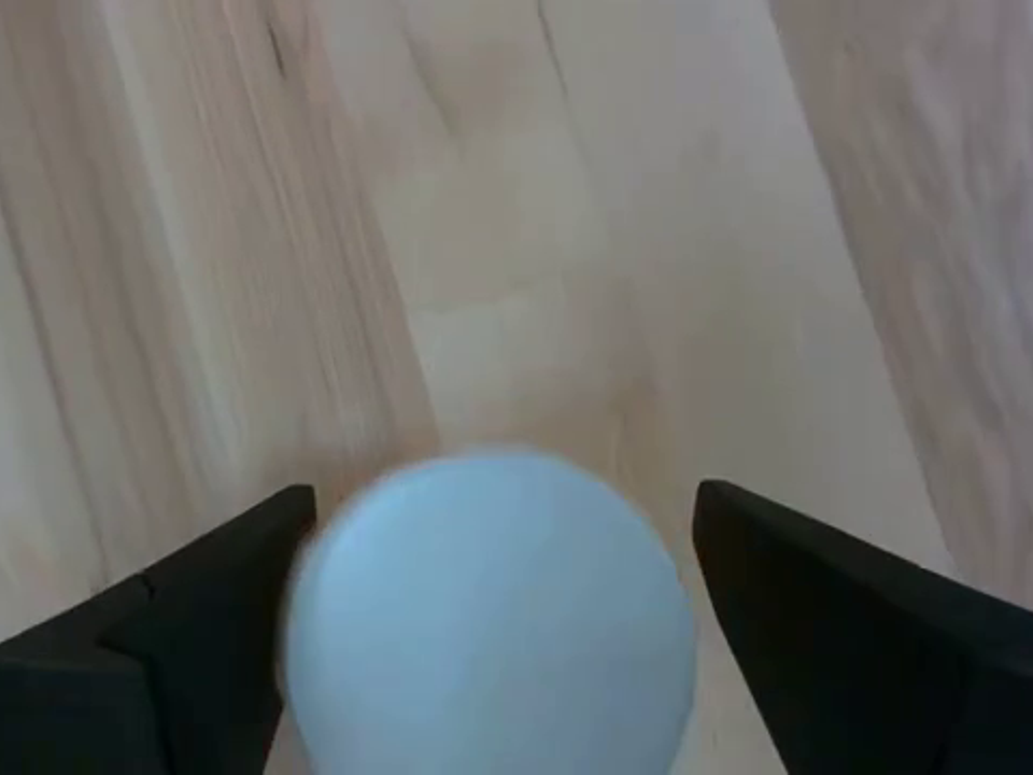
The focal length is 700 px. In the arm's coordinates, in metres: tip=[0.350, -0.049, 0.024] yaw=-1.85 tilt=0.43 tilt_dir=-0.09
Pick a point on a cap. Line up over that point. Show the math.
Cap: pixel (487, 603)
Spot straight below the gripper: (505, 516)
Offset right in the picture ≈ -0.002 m
Offset up in the picture ≈ -0.006 m
Picture right, in the arm's axes = (cos(yaw), sin(yaw)) = (cos(-1.85), sin(-1.85)) = (-0.276, -0.961)
Picture up, in the arm's axes = (-sin(yaw), cos(yaw)) = (0.961, -0.276)
Move = offset right × picture right + offset up × picture up = -0.002 × (-0.276, -0.961) + (-0.006) × (0.961, -0.276) = (-0.005, 0.004) m
Goal = tip + move = (0.350, -0.049) + (-0.005, 0.004) = (0.345, -0.045) m
Length of the move = √((-0.005)² + 0.004²) = 0.006 m
Already lined up (within 0.02 m)? 0.006 < 0.02, so yes
